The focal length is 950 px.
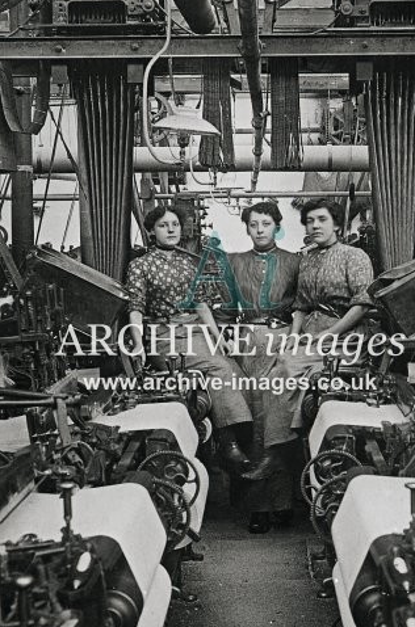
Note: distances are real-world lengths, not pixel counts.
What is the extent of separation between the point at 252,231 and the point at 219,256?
0.50 m

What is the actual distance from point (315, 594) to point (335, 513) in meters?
0.94

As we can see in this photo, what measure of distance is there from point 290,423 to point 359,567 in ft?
9.12

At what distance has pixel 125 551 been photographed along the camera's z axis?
278 centimetres

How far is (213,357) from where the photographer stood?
585 cm

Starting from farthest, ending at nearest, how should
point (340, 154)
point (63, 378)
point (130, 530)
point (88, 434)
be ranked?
point (340, 154), point (63, 378), point (88, 434), point (130, 530)

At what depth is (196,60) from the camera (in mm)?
5319

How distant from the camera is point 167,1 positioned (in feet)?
11.9

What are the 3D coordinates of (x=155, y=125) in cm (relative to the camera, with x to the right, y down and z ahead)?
(-24, -88, 446)

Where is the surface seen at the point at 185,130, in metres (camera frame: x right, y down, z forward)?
(-0.10, -0.86, 4.45)

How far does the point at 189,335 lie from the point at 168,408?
1.28 metres

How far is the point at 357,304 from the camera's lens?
5.65m

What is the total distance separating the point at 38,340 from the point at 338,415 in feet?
4.71

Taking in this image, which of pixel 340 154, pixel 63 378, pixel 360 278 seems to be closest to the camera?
pixel 63 378

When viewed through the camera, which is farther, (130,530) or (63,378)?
(63,378)

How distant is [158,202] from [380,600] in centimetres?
944

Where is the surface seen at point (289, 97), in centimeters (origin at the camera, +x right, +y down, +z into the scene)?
(47, -124, 544)

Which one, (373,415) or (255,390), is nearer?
(373,415)

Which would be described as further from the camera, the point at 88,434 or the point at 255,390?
the point at 255,390

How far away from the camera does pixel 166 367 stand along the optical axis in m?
5.58

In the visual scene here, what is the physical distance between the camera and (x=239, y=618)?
160 inches

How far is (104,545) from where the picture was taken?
2681 millimetres

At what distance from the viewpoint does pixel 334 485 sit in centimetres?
368
